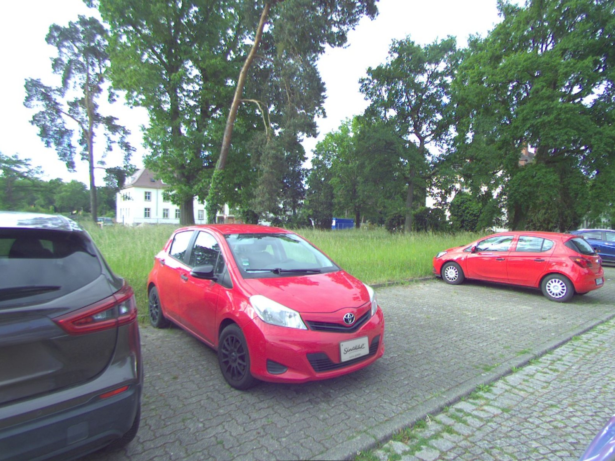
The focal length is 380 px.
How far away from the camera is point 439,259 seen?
34.4ft

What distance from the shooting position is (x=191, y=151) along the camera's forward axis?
2733cm

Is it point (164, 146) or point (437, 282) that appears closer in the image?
point (437, 282)

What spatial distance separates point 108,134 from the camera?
41.7m

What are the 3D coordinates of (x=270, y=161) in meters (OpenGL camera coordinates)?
(-2.26, 4.09, -23.57)

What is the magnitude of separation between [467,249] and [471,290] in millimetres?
1229

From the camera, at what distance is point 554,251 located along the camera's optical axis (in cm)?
830

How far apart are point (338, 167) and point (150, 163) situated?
2845 cm

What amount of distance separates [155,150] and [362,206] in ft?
109

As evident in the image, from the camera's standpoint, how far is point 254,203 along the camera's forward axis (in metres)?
25.3

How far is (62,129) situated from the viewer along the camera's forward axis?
4030 cm

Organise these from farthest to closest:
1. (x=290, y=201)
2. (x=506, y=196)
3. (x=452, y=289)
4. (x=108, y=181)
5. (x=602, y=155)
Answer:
(x=290, y=201) → (x=108, y=181) → (x=506, y=196) → (x=602, y=155) → (x=452, y=289)

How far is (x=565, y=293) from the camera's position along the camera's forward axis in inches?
318

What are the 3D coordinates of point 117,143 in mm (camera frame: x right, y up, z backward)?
(-19829, 8737, -40493)

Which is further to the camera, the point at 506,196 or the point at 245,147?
the point at 506,196

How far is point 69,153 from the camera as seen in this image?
40.4m

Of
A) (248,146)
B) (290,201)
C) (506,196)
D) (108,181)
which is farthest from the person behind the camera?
(290,201)

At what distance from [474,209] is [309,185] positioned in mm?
24522

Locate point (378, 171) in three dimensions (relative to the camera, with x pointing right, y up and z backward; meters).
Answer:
(6.16, 4.89, -32.79)

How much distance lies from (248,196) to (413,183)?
14.7 meters

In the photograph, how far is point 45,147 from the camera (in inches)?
1532

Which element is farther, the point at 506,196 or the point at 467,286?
the point at 506,196

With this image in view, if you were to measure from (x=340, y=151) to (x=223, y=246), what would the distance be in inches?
1959
